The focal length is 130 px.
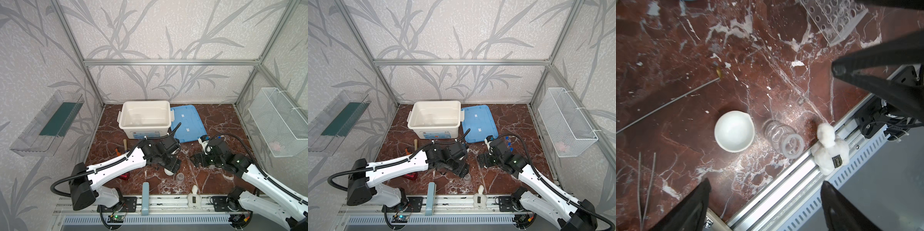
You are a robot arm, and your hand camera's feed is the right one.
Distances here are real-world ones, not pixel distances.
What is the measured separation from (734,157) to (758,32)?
0.714 ft

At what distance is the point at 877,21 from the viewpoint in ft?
0.995

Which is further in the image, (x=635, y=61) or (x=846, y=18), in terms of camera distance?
(x=846, y=18)

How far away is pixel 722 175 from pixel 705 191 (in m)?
0.166

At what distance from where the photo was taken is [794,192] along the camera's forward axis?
0.941 ft

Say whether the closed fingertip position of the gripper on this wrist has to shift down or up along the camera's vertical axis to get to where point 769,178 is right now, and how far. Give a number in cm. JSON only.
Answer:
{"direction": "down", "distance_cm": 7.1}

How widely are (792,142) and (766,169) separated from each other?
0.355ft

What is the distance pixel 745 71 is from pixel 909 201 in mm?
582

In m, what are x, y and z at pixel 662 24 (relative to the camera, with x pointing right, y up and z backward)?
(-0.164, 0.128, -0.188)

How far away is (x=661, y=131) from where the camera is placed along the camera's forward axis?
0.202m

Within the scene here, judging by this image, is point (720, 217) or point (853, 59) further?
point (720, 217)

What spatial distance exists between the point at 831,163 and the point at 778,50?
22.7 cm

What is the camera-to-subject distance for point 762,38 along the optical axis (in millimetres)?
234

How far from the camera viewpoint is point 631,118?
189mm

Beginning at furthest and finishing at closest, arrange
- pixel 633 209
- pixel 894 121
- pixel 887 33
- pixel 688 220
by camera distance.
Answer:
pixel 894 121 → pixel 887 33 → pixel 633 209 → pixel 688 220

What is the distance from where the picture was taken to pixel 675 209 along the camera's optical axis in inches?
2.59

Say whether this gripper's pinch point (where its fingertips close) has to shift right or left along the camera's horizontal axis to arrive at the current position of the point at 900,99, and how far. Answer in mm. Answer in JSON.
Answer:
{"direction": "right", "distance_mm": 94}

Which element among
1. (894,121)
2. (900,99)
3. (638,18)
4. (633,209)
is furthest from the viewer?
(894,121)

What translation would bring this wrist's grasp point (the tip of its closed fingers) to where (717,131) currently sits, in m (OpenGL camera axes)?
(-0.081, 0.026, -0.112)

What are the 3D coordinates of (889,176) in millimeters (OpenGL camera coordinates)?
(323, -156, -366)

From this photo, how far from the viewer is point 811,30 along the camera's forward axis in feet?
0.850

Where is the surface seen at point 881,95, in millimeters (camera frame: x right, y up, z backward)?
(82, 14, -99)

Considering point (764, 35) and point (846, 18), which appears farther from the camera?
point (846, 18)

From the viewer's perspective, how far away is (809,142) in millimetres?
285

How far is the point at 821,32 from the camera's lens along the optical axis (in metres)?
0.263

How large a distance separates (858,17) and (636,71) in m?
0.414

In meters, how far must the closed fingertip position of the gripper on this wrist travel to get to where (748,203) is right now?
0.206
